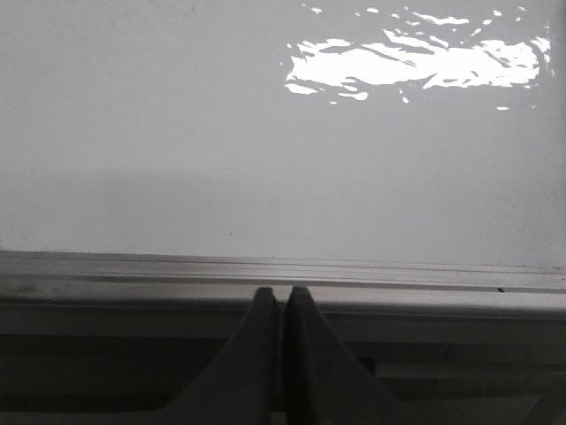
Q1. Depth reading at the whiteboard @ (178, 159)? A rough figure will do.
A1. 193mm

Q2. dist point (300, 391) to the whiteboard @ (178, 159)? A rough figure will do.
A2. 133mm

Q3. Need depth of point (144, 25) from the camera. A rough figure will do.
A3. 202mm

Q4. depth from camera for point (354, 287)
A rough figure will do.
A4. 183mm

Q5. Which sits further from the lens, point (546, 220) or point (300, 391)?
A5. point (546, 220)

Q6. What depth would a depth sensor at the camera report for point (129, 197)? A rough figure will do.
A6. 189mm

